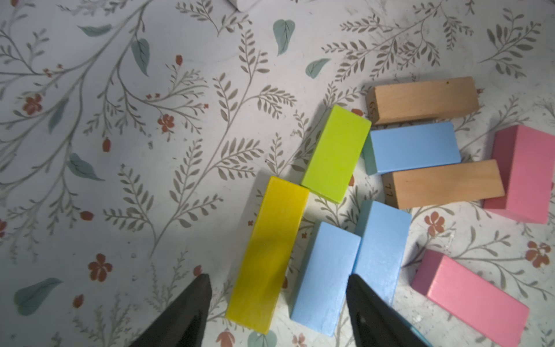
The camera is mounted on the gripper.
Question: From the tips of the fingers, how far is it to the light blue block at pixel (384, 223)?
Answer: 0.083 metres

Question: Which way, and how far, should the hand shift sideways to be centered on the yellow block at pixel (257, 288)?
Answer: 0.013 metres to the left

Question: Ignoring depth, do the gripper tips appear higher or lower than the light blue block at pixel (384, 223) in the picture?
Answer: lower

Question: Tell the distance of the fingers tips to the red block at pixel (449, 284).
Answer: 0.118 metres

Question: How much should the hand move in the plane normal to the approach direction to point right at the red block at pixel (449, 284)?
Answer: 0.112 metres to the right / 0.030 metres down

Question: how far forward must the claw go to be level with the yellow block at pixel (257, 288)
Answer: 0.018 metres

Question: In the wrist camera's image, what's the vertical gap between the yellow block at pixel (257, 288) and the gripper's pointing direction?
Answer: 0.030 metres down

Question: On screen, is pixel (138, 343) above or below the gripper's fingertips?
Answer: below

